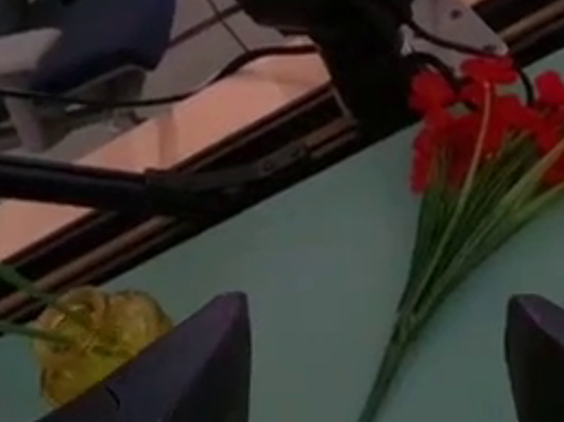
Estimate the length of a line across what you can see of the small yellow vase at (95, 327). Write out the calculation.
Real size ≈ 5.9 cm
Edge pixels: (40, 368), (142, 294)
Apparent size = √((142 - 40)² + (368 - 294)²) = 126 px
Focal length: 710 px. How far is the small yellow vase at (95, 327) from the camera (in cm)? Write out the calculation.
Depth = focal length · real size / apparent size = 710 · 5.9 / 126 = 33.2 cm
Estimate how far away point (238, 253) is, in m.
0.455
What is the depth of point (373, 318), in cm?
38.4
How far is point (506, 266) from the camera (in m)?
0.374
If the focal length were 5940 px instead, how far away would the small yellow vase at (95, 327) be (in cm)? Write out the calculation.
Depth = focal length · real size / apparent size = 5940 · 5.9 / 126 = 278.1 cm
